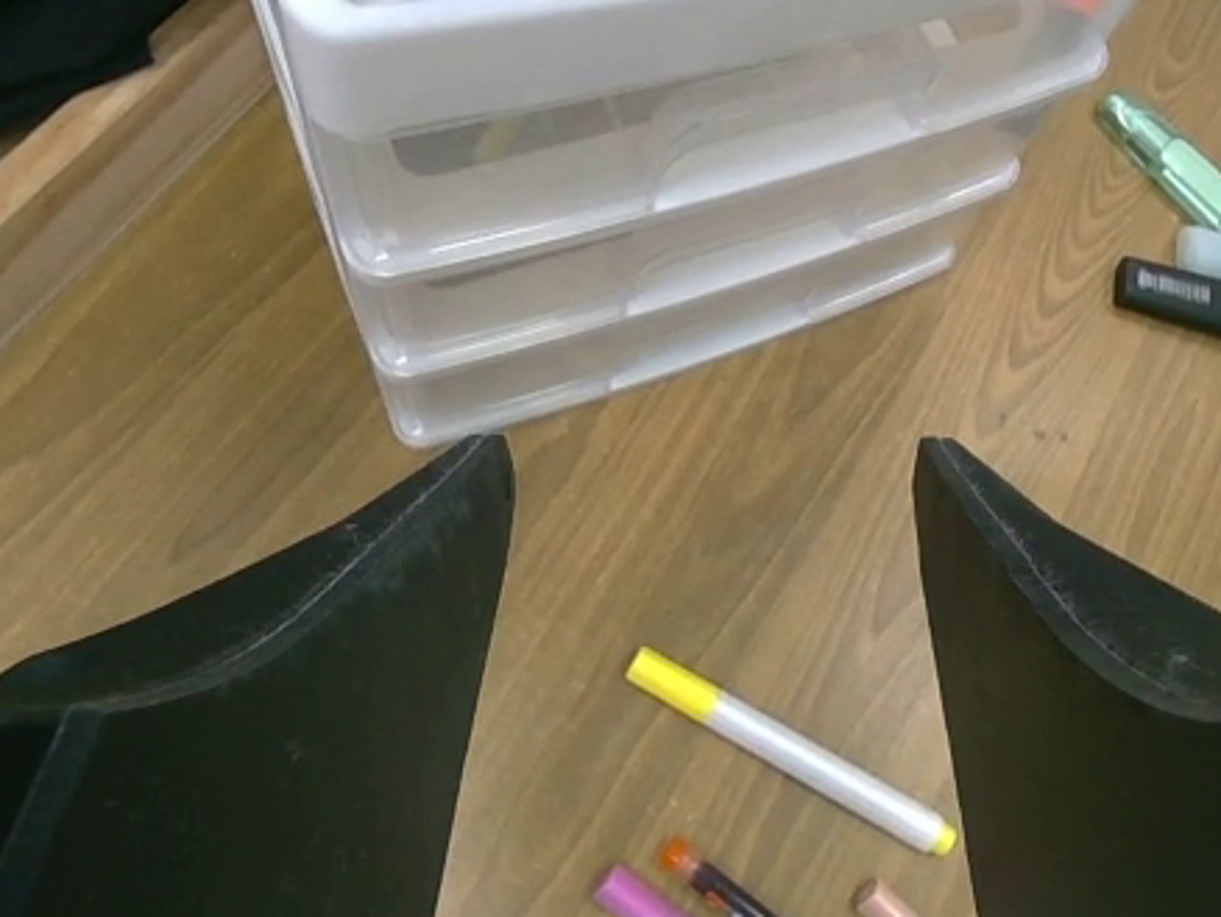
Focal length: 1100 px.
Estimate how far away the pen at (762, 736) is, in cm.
36.5
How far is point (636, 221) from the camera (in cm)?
28.7
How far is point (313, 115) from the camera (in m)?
0.21
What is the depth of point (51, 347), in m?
0.37
